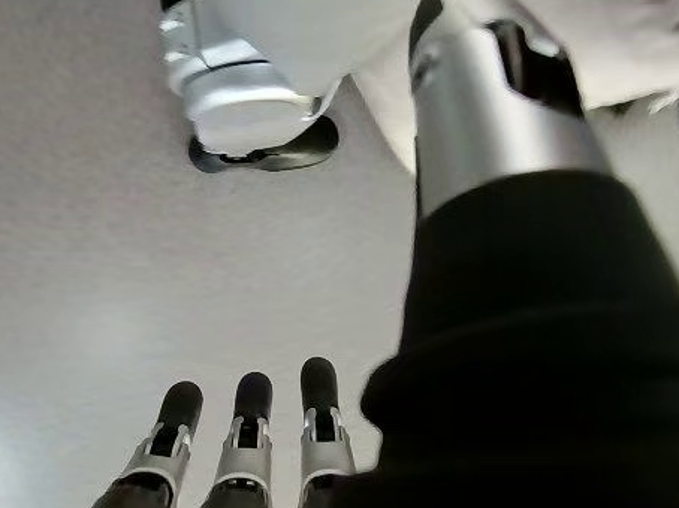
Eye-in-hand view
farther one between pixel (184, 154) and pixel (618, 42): pixel (184, 154)
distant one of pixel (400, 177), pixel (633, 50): pixel (400, 177)
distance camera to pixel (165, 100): 43.4 centimetres
